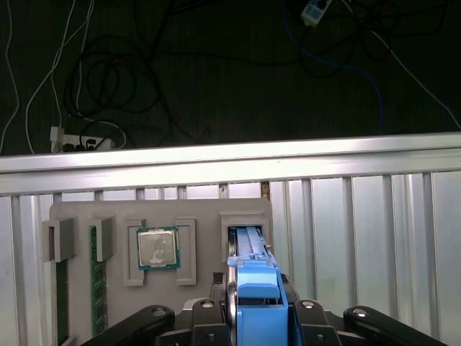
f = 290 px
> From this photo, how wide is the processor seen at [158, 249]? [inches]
1.4 in
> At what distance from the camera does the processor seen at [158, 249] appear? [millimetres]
252 mm
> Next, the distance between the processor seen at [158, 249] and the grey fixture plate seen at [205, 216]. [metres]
0.051 m
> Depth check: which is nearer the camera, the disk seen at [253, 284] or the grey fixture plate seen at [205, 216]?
the disk
